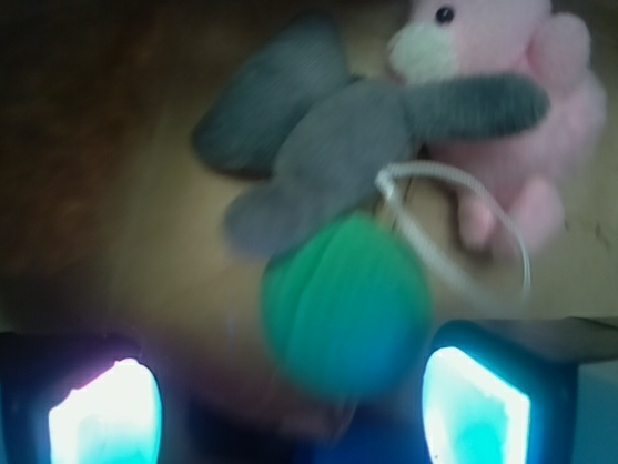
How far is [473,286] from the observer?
0.351 feet

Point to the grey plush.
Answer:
(312, 140)

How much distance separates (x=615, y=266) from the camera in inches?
4.23

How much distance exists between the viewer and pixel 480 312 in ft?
0.35

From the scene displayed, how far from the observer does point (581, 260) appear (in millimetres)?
108

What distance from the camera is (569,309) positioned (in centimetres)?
10.9

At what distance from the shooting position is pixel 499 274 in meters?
0.11
